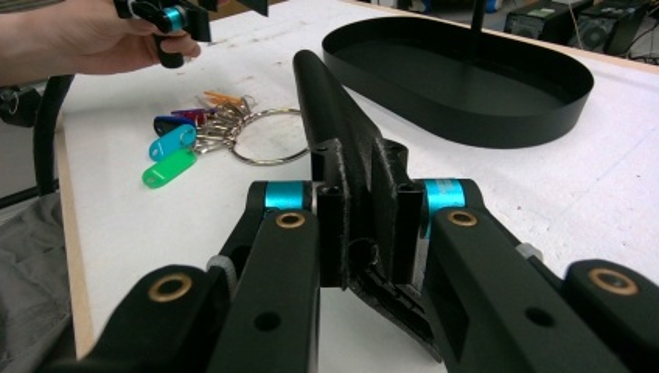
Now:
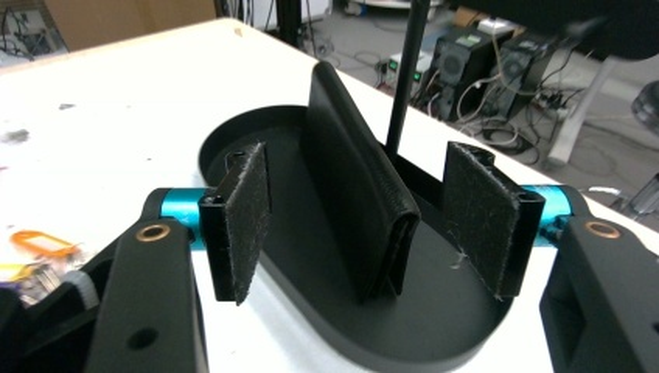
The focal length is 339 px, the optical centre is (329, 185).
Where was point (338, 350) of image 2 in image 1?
[447, 133]
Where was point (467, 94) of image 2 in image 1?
hidden
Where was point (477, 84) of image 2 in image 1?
hidden
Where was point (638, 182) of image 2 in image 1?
out of view
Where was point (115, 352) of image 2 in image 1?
on the gripper
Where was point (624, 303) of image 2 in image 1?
on the gripper
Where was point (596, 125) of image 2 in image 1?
out of view
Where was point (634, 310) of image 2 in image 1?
on the gripper
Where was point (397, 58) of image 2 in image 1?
hidden
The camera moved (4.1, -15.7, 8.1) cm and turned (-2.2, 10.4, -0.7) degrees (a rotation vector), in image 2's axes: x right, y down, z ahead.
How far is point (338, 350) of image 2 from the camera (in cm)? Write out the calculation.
Same point in image 1: (447, 133)
Lens distortion: small
Corrected for the turn = (447, 133) rotated by (2.2, -10.4, 0.7) degrees = (383, 123)
Disparity in y = 123 - 350 = -227 px
Pixels from centre = 123 - 185 = -62 px
Depth = (focal length × move down - pixels from centre × move ahead) / disparity = (339 × (-15.7) - (-62) × 8.1) / (-227) = (-5322.3 - (-502.2)) / (-227) = -4820.1 / (-227) = 21.2 cm
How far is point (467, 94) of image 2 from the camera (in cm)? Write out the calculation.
Same point in image 1: hidden, so can't triangulate
Estimated depth ≈ 155.0 cm
